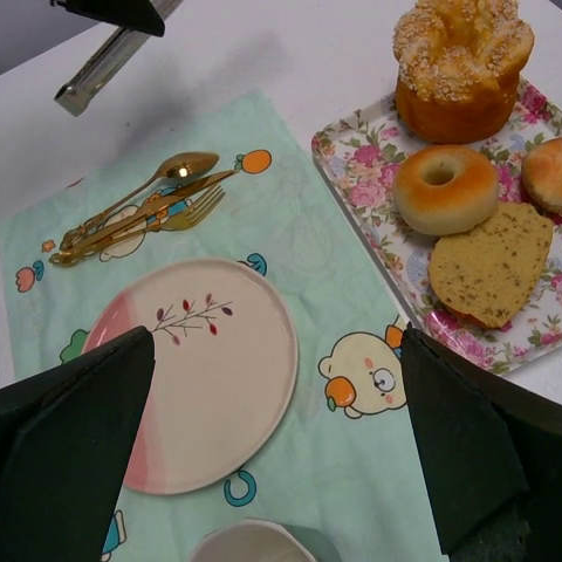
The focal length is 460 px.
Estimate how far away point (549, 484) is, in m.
0.065
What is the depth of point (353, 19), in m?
0.562
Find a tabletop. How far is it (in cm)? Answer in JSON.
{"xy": [273, 47], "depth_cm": 57.3}
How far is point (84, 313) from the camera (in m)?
0.461
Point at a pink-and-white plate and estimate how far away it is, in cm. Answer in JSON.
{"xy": [214, 351], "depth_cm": 40.3}
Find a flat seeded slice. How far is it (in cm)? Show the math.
Pixel: (492, 267)
Opposite edges: (459, 234), (533, 291)
Span in the image = √((533 - 459)² + (291 - 234)²) = 93 px
True span ≈ 7.1 cm
Depth = focal length × true span / span in the image = 460 × 7.1 / 93 = 35.1 cm
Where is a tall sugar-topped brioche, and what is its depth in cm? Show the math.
Pixel: (463, 66)
Opposite edges: (398, 72), (520, 72)
Span in the image = 520 - 398 = 122 px
True span ≈ 9.9 cm
Depth = focal length × true span / span in the image = 460 × 9.9 / 122 = 37.3 cm
